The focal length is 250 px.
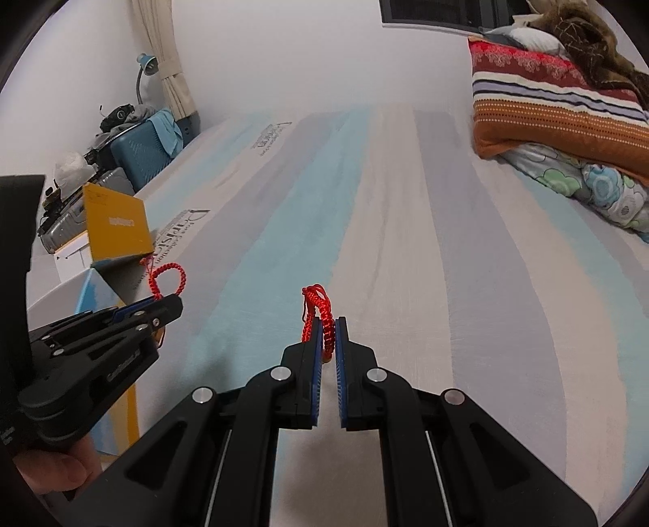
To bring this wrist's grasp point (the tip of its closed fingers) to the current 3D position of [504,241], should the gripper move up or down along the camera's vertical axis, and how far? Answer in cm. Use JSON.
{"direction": "up", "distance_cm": 7.5}

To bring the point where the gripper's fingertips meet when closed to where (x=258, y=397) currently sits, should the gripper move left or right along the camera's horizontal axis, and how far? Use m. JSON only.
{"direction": "left", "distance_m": 0.022}

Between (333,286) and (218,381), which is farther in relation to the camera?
(333,286)

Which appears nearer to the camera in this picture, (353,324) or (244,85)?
(353,324)

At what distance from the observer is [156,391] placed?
0.220m

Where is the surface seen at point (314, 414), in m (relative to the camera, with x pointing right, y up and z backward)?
(-0.005, -0.043, -0.062)

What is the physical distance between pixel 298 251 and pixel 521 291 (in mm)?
333

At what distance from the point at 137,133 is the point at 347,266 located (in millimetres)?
1088

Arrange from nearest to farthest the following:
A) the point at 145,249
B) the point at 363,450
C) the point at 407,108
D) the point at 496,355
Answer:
the point at 363,450, the point at 496,355, the point at 145,249, the point at 407,108

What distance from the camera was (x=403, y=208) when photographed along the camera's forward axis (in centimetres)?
43.9

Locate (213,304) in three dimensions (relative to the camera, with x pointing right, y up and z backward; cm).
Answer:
(-16.1, -5.5, -31.1)

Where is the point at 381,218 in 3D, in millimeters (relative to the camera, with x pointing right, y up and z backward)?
(86, 79, -420)

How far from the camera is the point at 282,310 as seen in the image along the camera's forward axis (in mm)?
296

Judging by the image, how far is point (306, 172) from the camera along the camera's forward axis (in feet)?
1.933

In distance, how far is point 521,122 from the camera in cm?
43.2

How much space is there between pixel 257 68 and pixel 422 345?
3.935 ft

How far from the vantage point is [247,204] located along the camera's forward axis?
51.3 centimetres

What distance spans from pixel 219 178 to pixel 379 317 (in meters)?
0.627

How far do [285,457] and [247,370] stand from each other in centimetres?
10.3

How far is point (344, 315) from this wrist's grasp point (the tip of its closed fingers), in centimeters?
15.6

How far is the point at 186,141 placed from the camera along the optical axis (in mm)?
1024

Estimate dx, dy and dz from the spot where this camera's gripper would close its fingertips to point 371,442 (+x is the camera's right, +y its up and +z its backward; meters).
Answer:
(0.034, -0.121, -0.049)

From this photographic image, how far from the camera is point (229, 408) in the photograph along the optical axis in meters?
0.062

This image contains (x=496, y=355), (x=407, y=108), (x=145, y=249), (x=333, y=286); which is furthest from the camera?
(x=407, y=108)

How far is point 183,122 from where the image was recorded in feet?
3.145

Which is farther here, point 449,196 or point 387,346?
point 449,196

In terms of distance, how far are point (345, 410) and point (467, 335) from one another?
0.232 metres
